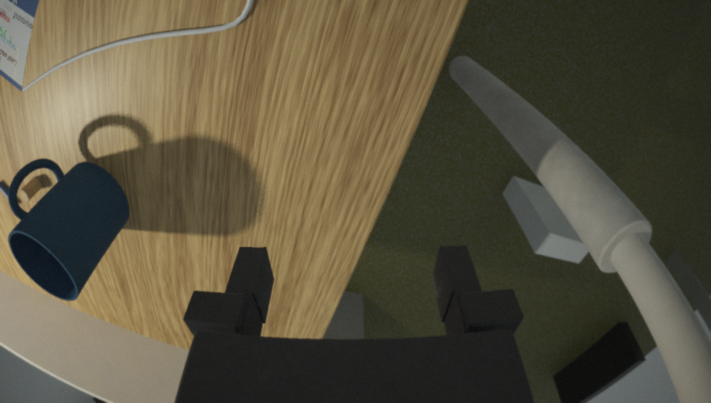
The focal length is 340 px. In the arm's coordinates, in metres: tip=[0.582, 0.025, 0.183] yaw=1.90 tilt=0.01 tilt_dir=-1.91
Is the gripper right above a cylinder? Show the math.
Cylinder: pixel (30, 189)
Where the gripper would land: (354, 128)
Error right in the image ≈ -0.390 m
Error up in the image ≈ -0.042 m
Image right, in the arm's axes = (cos(yaw), sin(yaw)) = (cos(1.90), sin(1.90)) = (-0.323, 0.946)
Image up, in the arm's axes = (-sin(yaw), cos(yaw)) = (-0.946, -0.323)
Move = error right · image right + error up · image up = -0.390 · (-0.323, 0.946) + (-0.042) · (-0.946, -0.323) = (0.166, -0.355) m
Goal = tip + move = (0.582, 0.025) + (0.166, -0.355) = (0.748, -0.330) m
Distance to move = √(0.166² + (-0.355)²) = 0.392 m
Lined up (within 0.02 m)? 0.392 ≥ 0.02, so no
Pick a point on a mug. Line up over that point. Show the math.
Mug: pixel (67, 226)
Where the gripper would land: (354, 128)
Error right in the image ≈ -0.253 m
Error up in the image ≈ -0.040 m
Image right, in the arm's axes = (cos(yaw), sin(yaw)) = (cos(1.90), sin(1.90)) = (-0.323, 0.946)
Image up, in the arm's axes = (-sin(yaw), cos(yaw)) = (-0.946, -0.323)
Move = error right · image right + error up · image up = -0.253 · (-0.323, 0.946) + (-0.040) · (-0.946, -0.323) = (0.120, -0.226) m
Goal = tip + move = (0.582, 0.025) + (0.120, -0.226) = (0.702, -0.201) m
Distance to move = √(0.120² + (-0.226)²) = 0.256 m
Lined up to begin with (within 0.02 m)? 0.256 ≥ 0.02, so no
